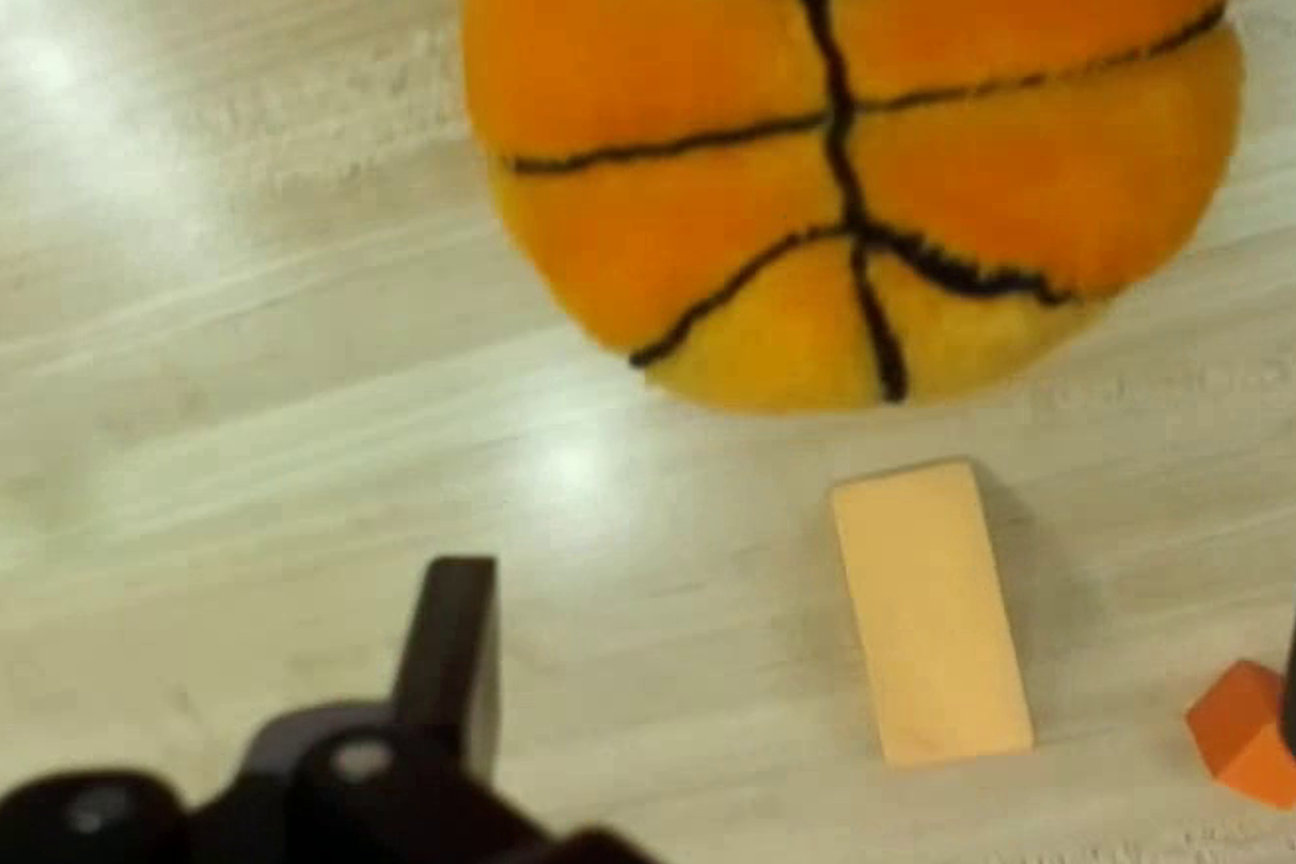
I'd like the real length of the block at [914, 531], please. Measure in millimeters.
75 mm.
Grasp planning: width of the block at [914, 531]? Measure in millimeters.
38 mm.
